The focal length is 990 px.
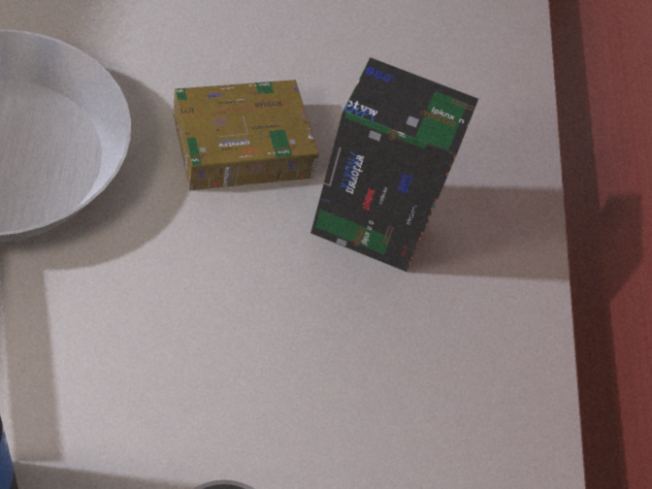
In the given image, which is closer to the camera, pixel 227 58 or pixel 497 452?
pixel 497 452

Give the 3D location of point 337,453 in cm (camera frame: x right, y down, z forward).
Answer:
(0.9, 16.8, 79.3)

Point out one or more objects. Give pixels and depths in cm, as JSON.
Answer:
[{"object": "box", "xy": [244, 134], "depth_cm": 91.7}]

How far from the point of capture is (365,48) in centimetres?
106.0

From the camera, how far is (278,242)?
900 mm

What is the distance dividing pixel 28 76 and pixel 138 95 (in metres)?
0.106

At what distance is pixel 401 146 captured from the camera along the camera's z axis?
78.2 centimetres

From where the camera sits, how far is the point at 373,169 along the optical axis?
2.669ft

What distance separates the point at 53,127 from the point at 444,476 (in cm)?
47.9

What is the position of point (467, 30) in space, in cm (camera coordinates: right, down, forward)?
(15.6, -23.7, 110.3)

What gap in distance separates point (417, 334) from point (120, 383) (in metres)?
0.259

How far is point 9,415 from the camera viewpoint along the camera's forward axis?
0.765 metres

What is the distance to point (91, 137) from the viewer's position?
928mm

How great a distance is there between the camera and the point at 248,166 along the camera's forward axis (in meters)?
0.907

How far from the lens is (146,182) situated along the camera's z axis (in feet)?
2.995

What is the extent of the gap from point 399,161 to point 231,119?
7.96 inches
